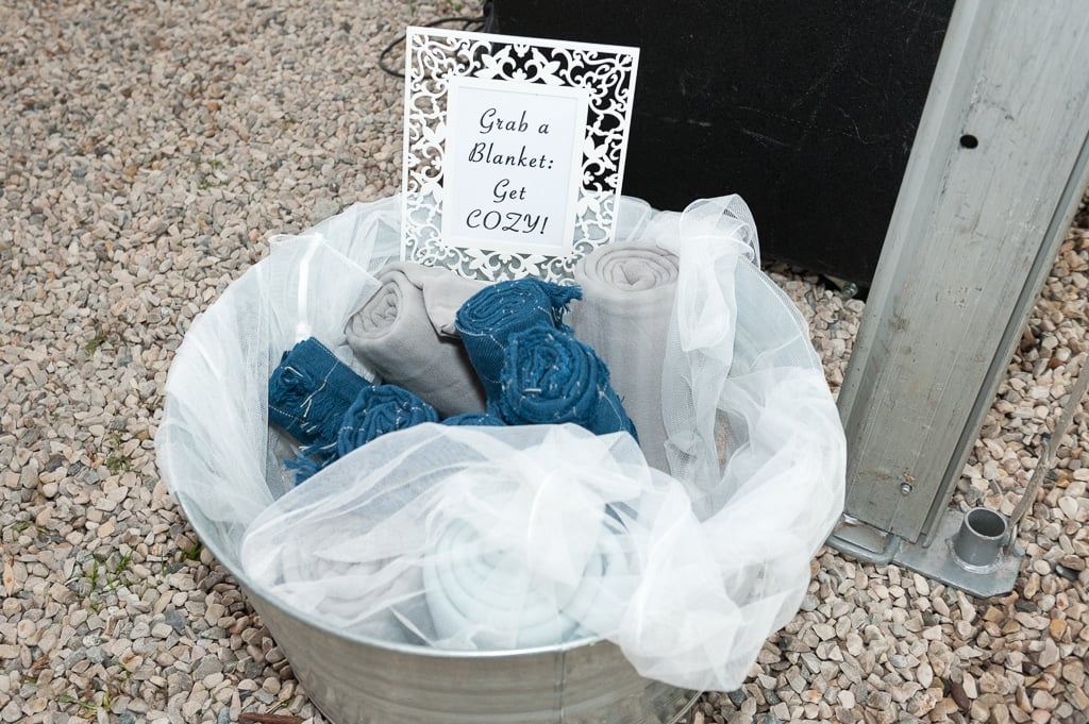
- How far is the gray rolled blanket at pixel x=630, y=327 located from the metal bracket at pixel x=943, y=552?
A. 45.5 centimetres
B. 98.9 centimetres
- A
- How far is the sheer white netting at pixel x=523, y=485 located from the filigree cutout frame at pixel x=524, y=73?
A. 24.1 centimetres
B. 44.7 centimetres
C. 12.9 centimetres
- B
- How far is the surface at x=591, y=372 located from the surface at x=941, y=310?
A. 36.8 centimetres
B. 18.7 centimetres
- A
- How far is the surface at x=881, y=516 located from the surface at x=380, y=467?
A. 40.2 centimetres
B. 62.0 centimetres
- B
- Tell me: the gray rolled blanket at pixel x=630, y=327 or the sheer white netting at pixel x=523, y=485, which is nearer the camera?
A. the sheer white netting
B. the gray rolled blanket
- A
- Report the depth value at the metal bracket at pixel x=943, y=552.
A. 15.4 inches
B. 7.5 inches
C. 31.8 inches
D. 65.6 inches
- D
